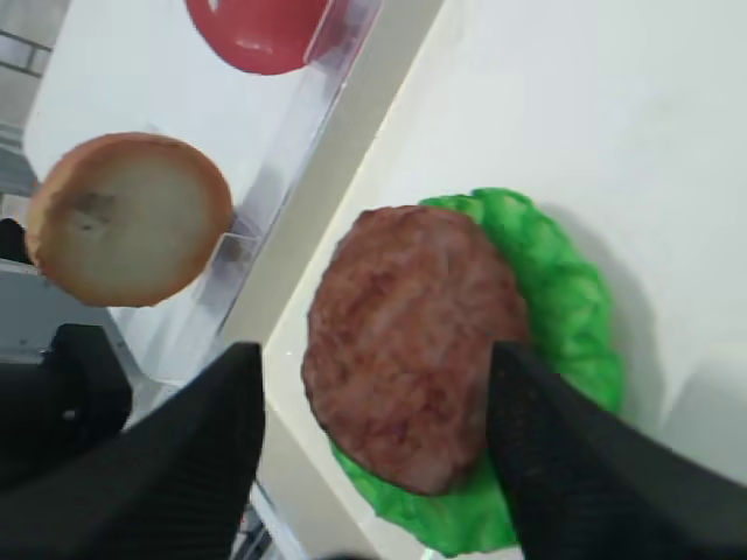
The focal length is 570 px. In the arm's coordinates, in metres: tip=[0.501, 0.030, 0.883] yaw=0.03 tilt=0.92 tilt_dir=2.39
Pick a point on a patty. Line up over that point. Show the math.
Patty: pixel (416, 298)
Where the gripper would land: (565, 383)
Gap right in the image ≈ -0.023 m
Gap up in the image ≈ 0.025 m
Image right, in the arm's axes = (cos(yaw), sin(yaw)) = (cos(0.03), sin(0.03)) = (1.000, 0.030)
Image up, in the arm's axes = (-sin(yaw), cos(yaw)) = (-0.030, 1.000)
Move = gap right · image right + gap up · image up = -0.023 · (1.000, 0.030) + 0.025 · (-0.030, 1.000) = (-0.024, 0.024) m
Target = tip + move = (0.501, 0.030) + (-0.024, 0.024) = (0.477, 0.054) m
Distance to move = √((-0.024)² + 0.024²) = 0.034 m
Lined up already (within 0.02 m)? 0.034 ≥ 0.02, so no
